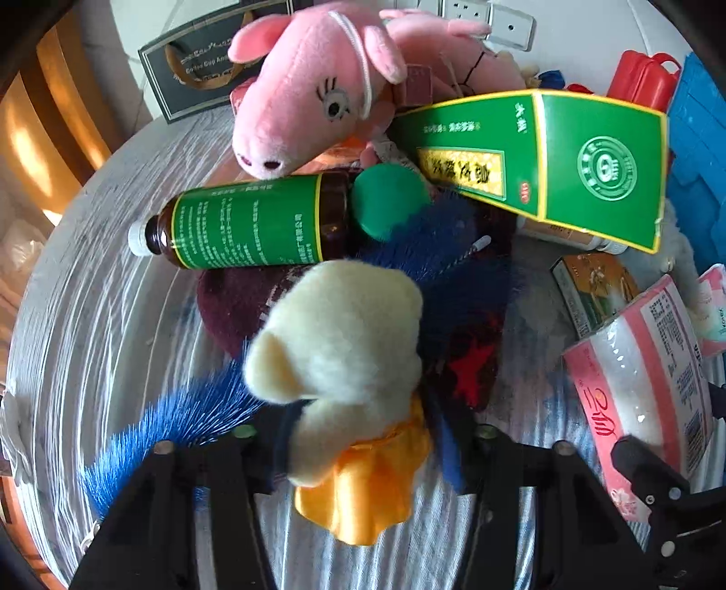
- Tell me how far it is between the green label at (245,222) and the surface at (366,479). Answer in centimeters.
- Approx. 12.1 centimeters.
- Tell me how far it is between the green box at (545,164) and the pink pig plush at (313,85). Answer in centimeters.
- Approx. 10.0 centimeters.
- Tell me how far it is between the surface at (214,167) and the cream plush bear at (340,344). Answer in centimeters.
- Approx. 27.0 centimeters.
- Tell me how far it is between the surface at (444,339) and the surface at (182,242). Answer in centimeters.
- Approx. 14.3 centimeters.
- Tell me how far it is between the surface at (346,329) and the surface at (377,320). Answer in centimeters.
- Approx. 1.0 centimeters.
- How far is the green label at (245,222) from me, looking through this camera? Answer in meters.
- Approx. 0.122 meters.
